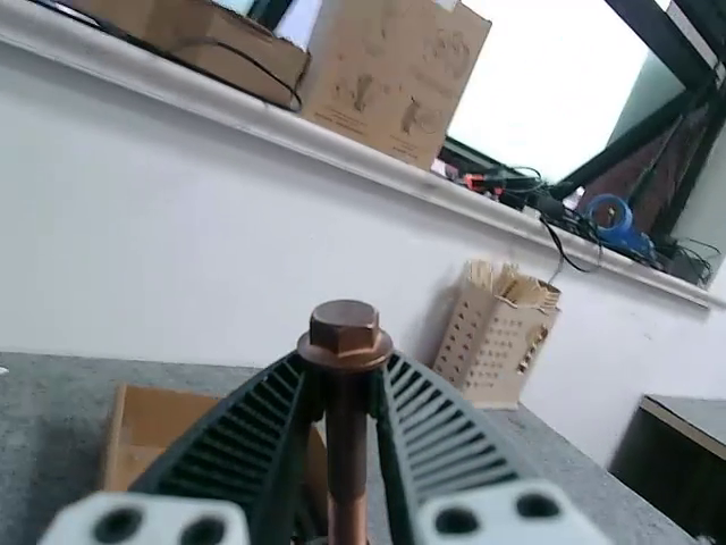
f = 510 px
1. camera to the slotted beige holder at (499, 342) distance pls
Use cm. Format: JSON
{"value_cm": 67.4}
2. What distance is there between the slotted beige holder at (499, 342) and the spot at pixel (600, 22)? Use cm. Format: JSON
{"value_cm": 87.8}
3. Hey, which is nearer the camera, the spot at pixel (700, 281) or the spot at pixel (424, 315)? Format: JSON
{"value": "spot at pixel (424, 315)"}
